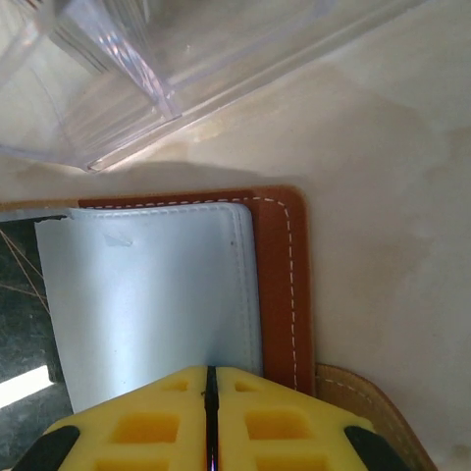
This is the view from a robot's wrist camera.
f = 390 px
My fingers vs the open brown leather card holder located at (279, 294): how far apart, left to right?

Right by 0.014 metres

